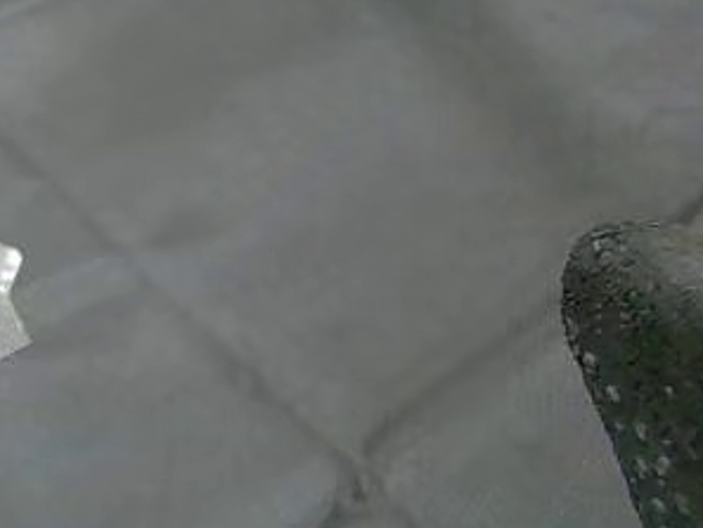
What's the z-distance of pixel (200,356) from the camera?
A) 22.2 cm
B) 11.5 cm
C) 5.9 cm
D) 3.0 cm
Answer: A) 22.2 cm
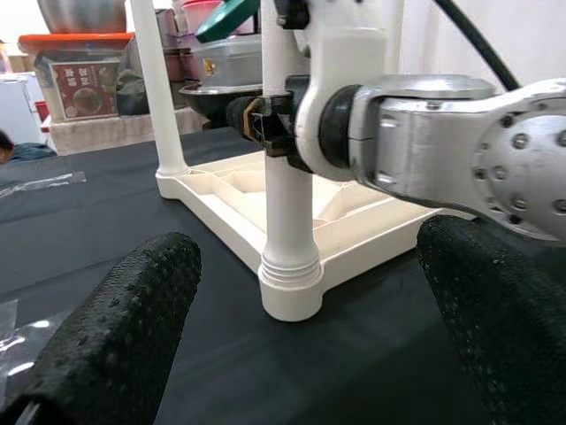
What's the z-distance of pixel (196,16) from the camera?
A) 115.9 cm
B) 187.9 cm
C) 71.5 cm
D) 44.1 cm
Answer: A) 115.9 cm
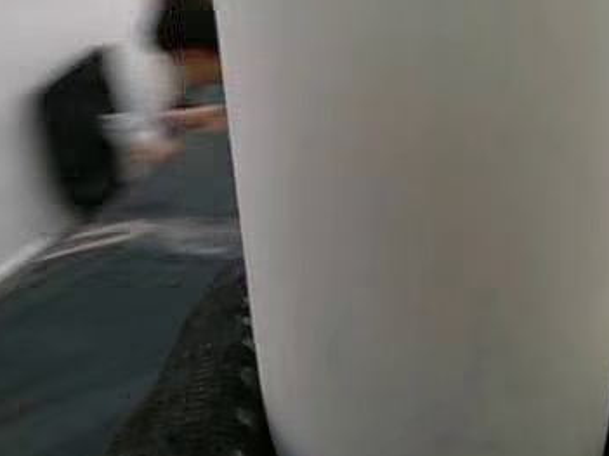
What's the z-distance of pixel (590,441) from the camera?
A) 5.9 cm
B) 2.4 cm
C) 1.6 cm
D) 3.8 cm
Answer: A) 5.9 cm
